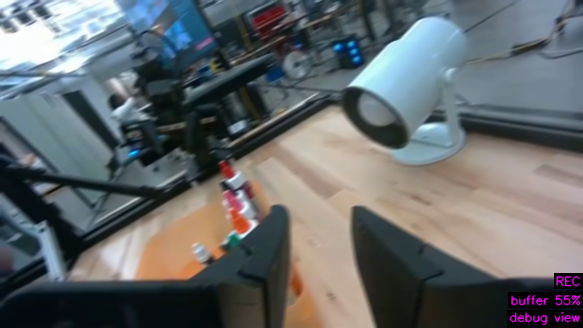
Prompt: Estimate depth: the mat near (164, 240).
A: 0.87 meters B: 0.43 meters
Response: B

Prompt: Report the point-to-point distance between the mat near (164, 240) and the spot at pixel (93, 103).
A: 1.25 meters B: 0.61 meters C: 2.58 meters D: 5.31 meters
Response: D

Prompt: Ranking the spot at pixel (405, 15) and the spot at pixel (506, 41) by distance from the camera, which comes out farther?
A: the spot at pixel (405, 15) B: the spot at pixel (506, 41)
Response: A

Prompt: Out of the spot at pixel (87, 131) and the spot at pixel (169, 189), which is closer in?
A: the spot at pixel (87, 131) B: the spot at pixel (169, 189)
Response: B

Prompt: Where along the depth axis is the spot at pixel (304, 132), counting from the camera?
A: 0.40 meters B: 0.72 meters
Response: B

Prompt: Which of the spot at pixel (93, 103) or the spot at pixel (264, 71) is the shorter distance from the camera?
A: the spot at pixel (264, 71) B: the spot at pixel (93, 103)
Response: A

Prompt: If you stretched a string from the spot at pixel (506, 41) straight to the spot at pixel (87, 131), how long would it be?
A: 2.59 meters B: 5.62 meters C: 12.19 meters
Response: B

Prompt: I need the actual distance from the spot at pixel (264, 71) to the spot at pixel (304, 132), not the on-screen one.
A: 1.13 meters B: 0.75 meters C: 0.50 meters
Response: B

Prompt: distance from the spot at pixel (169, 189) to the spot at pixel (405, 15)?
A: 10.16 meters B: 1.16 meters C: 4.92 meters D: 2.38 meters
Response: C

